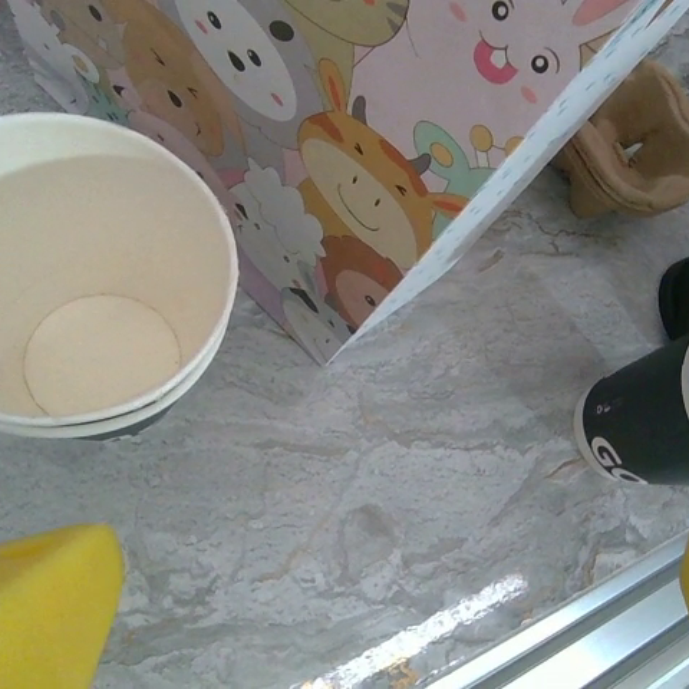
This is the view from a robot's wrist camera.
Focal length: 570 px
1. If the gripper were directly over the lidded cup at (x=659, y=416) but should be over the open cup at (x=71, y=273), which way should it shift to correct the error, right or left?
Left
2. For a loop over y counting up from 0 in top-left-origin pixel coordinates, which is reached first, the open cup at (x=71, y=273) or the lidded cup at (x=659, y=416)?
The open cup
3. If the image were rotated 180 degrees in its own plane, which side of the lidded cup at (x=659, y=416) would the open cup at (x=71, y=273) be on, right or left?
Right
